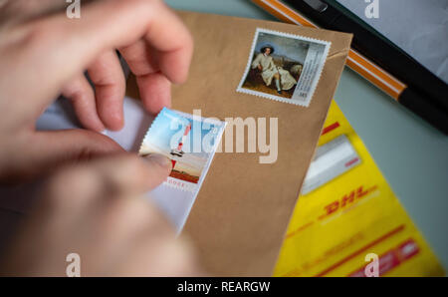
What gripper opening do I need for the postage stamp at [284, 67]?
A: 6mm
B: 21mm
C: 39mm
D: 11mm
C: 39mm
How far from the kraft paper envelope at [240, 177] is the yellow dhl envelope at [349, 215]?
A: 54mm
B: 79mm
A: 54mm
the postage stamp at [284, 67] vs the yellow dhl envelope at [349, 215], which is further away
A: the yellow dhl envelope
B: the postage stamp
B: the postage stamp
